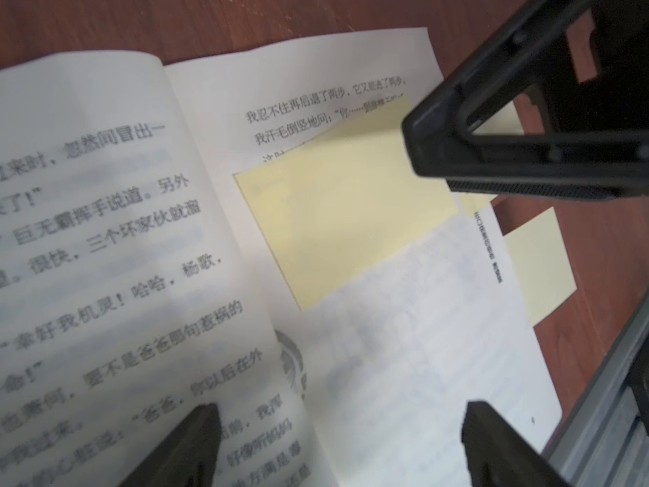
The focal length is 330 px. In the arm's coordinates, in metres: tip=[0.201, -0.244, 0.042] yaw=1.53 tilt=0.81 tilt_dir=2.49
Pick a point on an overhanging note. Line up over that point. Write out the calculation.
Overhanging note: at (340, 203)
Where the gripper would land: (296, 377)
Offset right in the image ≈ 0.017 m
Offset up in the image ≈ 0.066 m
Image right, in the arm's axes = (cos(yaw), sin(yaw)) = (cos(1.53), sin(1.53)) = (0.041, 0.999)
Image up, in the arm's axes = (-sin(yaw), cos(yaw)) = (-0.999, 0.041)
Move = offset right × image right + offset up × image up = 0.017 × (0.041, 0.999) + 0.066 × (-0.999, 0.041) = (-0.065, 0.020) m
Goal = tip + move = (0.201, -0.244) + (-0.065, 0.020) = (0.136, -0.224) m
Length of the move = √((-0.065)² + 0.020²) = 0.068 m
Lined up before the move (within 0.02 m)? 0.068 ≥ 0.02, so no
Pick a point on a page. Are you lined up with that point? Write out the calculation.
Page: at (76, 315)
Where the gripper would land: (296, 377)
Offset right in the image ≈ -0.069 m
Offset up in the image ≈ 0.026 m
Image right, in the arm's axes = (cos(yaw), sin(yaw)) = (cos(1.53), sin(1.53)) = (0.041, 0.999)
Image up, in the arm's axes = (-sin(yaw), cos(yaw)) = (-0.999, 0.041)
Move = offset right × image right + offset up × image up = -0.069 × (0.041, 0.999) + 0.026 × (-0.999, 0.041) = (-0.029, -0.068) m
Goal = tip + move = (0.201, -0.244) + (-0.029, -0.068) = (0.172, -0.312) m
Length of the move = √((-0.029)² + (-0.068)²) = 0.074 m
Lined up (within 0.02 m)? 0.074 ≥ 0.02, so no
